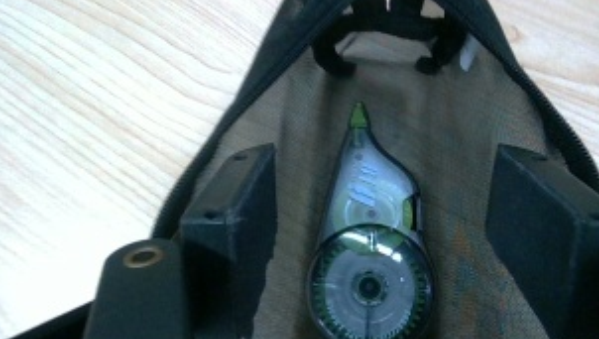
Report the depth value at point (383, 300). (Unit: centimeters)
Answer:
Roughly 15.1 centimeters.
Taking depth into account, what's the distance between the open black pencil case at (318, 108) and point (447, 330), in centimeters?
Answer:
Roughly 10.9 centimeters.
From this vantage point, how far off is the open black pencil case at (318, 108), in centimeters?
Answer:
About 20.0 centimeters.
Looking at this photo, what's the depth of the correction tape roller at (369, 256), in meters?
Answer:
Around 0.155 meters.
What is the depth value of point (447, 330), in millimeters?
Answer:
It's about 160 millimeters away.
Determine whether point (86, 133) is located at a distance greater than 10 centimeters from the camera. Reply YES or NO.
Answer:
YES
